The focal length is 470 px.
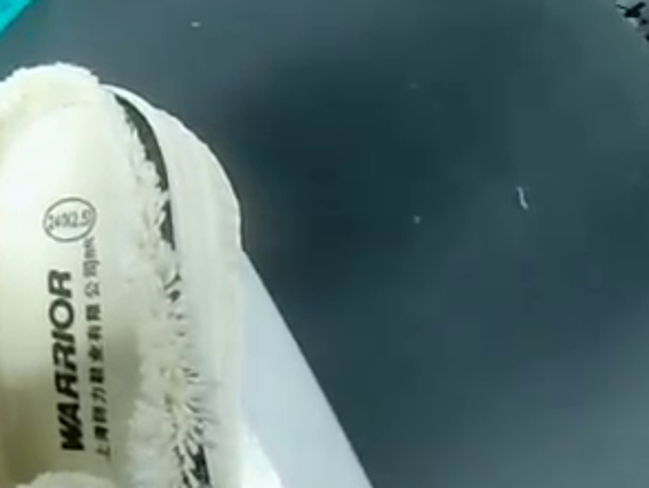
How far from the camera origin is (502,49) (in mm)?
320

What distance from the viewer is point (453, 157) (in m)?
0.310

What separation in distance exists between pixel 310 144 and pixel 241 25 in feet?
0.436

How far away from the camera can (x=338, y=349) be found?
0.297 m

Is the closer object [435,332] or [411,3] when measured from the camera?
[435,332]

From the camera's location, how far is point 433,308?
0.959 feet

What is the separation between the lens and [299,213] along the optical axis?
32.2 cm

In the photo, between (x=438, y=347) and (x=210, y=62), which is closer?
(x=438, y=347)

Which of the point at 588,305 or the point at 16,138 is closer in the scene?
the point at 16,138

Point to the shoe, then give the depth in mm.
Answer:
(69, 391), 99 mm

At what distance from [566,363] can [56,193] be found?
29.3 cm

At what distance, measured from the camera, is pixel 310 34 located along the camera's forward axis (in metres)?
0.350

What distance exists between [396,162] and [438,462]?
0.647 feet

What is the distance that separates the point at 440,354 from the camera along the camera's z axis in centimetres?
28.5

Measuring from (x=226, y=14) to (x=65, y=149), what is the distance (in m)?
0.317

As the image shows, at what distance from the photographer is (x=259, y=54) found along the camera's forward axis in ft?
1.167

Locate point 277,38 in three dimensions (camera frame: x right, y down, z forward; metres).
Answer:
(-0.030, -0.169, 0.356)

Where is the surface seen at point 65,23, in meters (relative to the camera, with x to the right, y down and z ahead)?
(-0.261, -0.261, 0.419)
